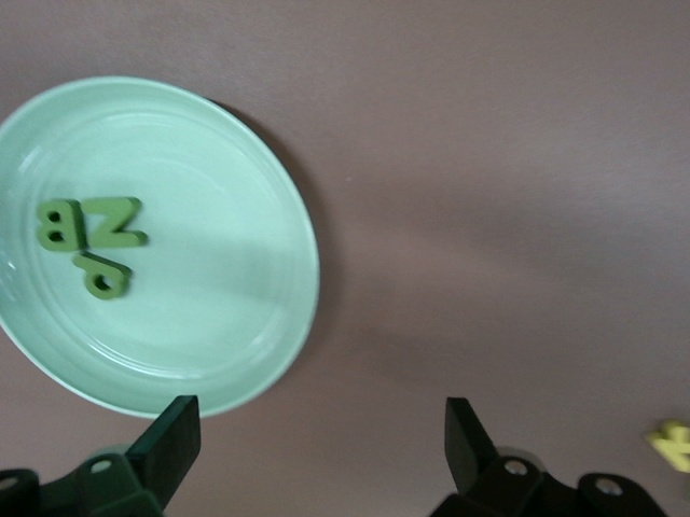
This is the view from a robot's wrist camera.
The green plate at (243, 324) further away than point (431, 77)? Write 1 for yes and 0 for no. 1
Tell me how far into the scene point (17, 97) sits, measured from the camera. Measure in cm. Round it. 24 cm or so.
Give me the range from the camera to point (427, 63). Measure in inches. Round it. About 9 in.
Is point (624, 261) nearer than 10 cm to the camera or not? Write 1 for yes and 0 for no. 0
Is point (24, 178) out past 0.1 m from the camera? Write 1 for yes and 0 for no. 1
